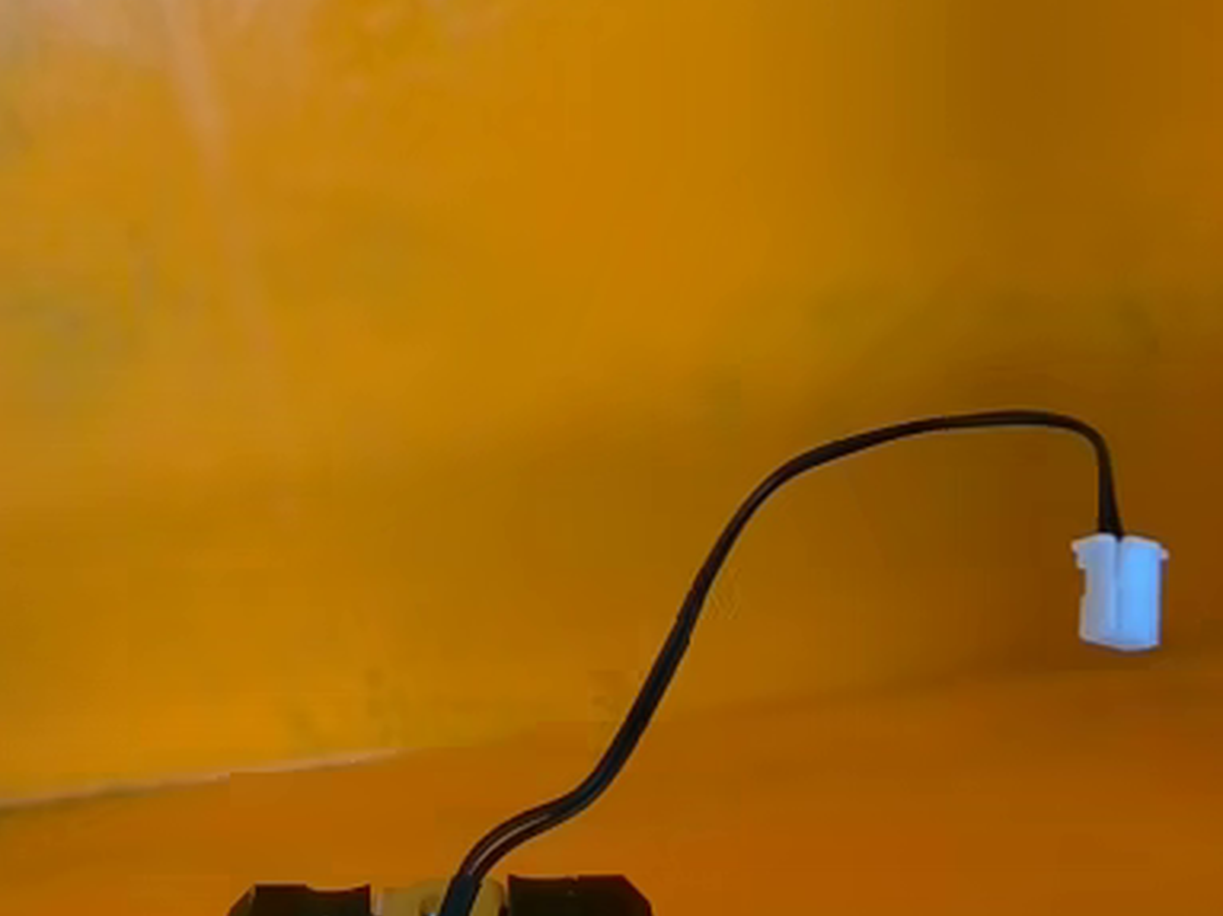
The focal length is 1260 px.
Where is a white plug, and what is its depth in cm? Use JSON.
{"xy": [1119, 588], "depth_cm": 19.5}
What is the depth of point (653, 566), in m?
0.198
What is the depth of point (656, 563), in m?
0.197
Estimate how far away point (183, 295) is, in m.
0.185
